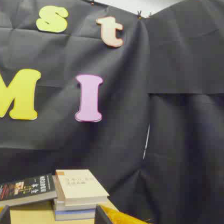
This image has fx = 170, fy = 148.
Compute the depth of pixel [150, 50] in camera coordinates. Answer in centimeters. 125.5
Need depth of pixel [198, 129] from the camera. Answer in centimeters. 89.1
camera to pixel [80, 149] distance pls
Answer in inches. 39.6
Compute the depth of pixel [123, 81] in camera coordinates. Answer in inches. 46.3
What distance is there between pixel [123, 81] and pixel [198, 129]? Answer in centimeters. 59.9
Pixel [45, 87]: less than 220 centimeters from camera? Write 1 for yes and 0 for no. 1
